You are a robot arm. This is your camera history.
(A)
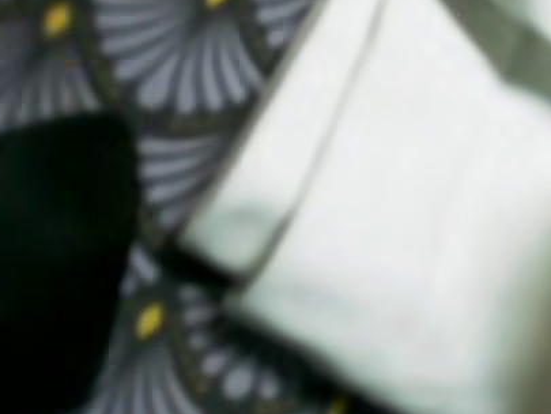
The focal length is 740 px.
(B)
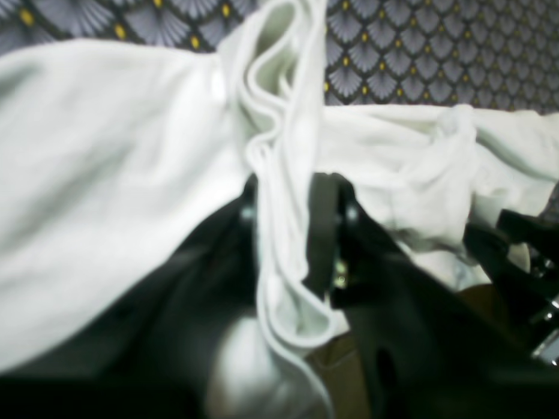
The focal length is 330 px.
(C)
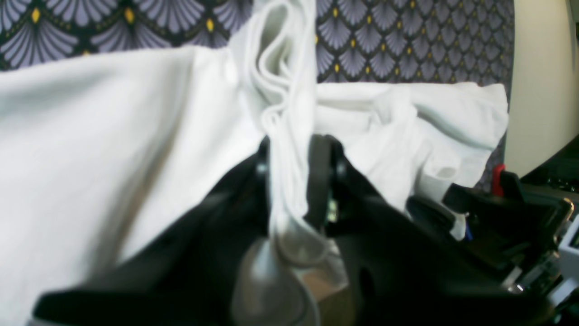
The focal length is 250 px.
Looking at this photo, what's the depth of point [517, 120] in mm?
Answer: 425 mm
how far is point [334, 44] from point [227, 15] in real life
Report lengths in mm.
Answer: 81 mm
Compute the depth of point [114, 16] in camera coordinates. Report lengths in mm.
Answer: 113 mm
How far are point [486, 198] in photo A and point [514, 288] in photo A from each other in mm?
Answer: 21 mm
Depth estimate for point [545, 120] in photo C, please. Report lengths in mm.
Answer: 517 mm
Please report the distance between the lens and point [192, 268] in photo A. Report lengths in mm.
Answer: 148 mm
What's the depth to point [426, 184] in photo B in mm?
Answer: 238 mm
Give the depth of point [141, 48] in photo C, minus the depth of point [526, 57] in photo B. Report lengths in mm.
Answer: -243 mm
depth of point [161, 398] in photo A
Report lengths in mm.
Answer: 147 mm
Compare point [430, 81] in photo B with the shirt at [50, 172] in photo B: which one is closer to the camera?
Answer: The shirt at [50, 172] in photo B
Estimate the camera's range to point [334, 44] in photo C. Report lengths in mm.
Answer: 183 mm
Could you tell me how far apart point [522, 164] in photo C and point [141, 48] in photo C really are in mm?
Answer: 627 mm
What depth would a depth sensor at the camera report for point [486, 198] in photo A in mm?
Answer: 155 mm
